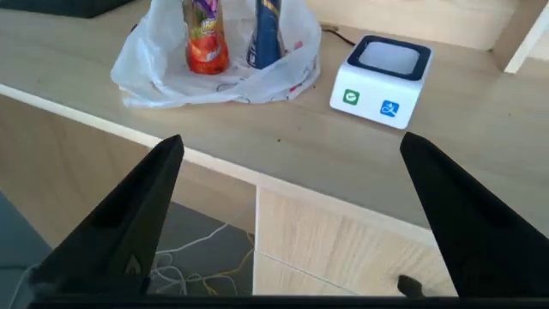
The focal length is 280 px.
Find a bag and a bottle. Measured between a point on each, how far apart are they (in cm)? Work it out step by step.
Bag: pixel (151, 73), depth ≈ 34.2 cm
Bottle: pixel (207, 45), depth ≈ 39.1 cm
Gap in the image plane ≈ 7.8 cm
Depth gap = 39.1 - 34.2 = 4.9 cm
Total distance = sqrt(gap in the image plane^2 + depth gap^2) = sqrt(7.8^2 + 4.9^2) = 9.2 cm
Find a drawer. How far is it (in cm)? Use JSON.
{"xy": [357, 254], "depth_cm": 31.3}
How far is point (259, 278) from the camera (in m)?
0.48
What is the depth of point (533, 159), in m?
0.32
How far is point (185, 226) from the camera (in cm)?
128.3
